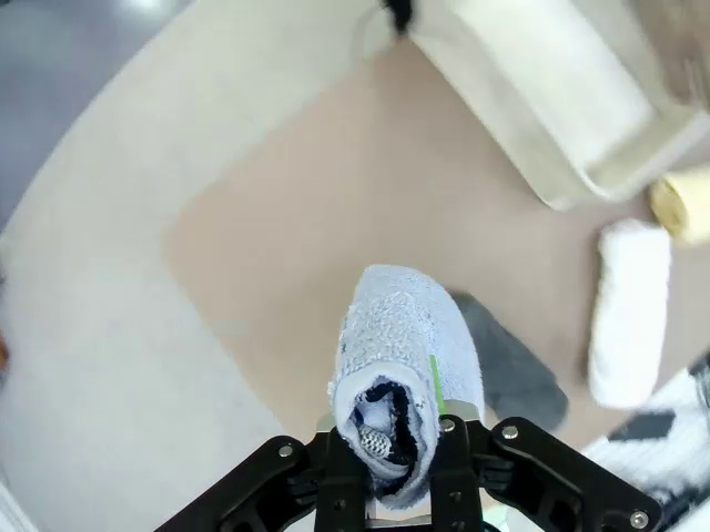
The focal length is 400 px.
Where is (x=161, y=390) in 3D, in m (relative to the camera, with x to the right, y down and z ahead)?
(-0.801, 0.506, 1.507)

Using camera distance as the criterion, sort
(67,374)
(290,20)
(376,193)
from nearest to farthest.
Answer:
(376,193) → (290,20) → (67,374)

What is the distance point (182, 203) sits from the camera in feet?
4.575

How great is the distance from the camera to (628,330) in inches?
14.24

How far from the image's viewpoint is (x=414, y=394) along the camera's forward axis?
99mm

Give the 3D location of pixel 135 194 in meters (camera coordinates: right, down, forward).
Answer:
(-0.859, -0.301, 1.422)

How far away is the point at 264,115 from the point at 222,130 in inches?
6.62

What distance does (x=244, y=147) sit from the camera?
1337 millimetres

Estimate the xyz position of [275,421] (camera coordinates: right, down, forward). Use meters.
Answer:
(-0.293, 0.581, 1.450)

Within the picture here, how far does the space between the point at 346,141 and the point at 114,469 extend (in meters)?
2.069

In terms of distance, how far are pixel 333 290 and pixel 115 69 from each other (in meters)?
1.641

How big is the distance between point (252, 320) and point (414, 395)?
418 millimetres

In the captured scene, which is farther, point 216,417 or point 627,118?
point 216,417

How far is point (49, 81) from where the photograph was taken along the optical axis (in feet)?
4.796

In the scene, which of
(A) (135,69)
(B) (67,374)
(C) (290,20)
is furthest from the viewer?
(B) (67,374)

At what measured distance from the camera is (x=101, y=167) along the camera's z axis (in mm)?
1434

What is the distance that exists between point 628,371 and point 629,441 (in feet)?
1.181

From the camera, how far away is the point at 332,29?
49.18 inches

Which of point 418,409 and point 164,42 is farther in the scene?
point 164,42

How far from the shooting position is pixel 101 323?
4.980 ft

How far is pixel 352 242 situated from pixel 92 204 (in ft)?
4.974

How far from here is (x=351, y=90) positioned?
436mm

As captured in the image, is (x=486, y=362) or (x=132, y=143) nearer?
(x=486, y=362)
